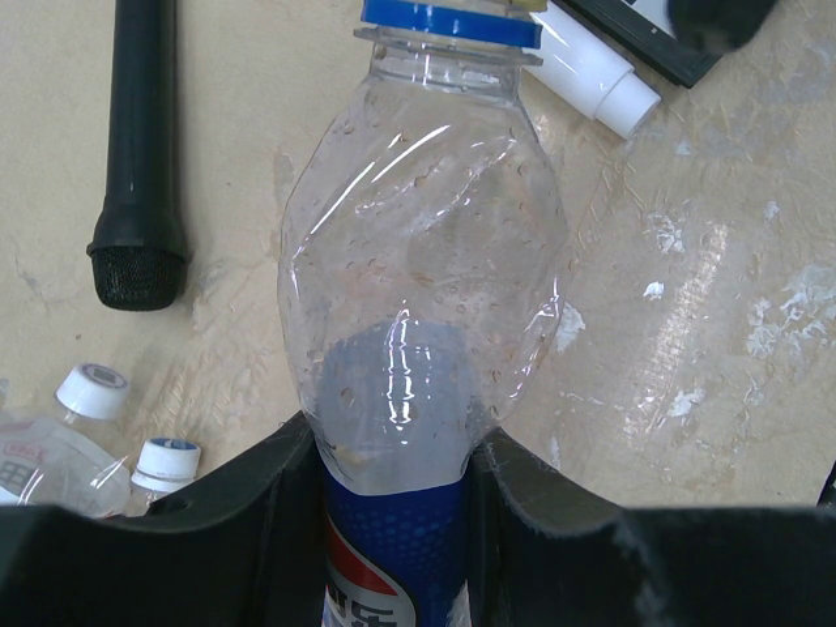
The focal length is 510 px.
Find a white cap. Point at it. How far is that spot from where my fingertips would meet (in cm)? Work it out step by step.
Where the fingertips would meet: at (398, 401), depth ~ 14.8 cm
White cap: at (94, 391), depth ~ 26.1 cm
Ahead = object depth - fingertip depth = 26.1 - 14.8 = 11.3 cm
Right of the fingertips ~ -16.3 cm
Down from the fingertips ~ 1.4 cm
Straight-line distance = sqrt(ahead**2 + right**2 + down**2) = sqrt(11.3**2 + (-16.3)**2 + 1.4**2) = 19.9 cm
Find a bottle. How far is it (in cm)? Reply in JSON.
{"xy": [425, 227], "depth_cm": 8.4}
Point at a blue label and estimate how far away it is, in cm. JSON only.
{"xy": [396, 545], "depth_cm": 9.7}
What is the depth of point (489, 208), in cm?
8.6
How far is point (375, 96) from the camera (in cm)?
8.2
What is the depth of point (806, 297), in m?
0.250
